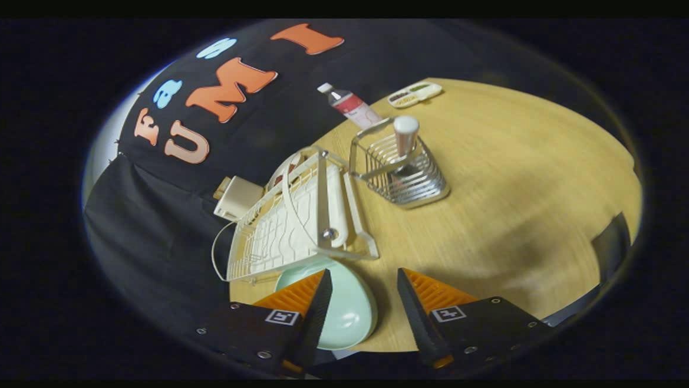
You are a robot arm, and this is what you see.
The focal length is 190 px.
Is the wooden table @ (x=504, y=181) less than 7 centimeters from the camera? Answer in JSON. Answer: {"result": false}
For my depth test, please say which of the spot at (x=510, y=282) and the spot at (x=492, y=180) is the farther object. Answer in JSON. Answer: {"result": "spot at (x=492, y=180)"}
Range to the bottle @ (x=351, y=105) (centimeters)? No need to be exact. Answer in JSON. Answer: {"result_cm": 37}
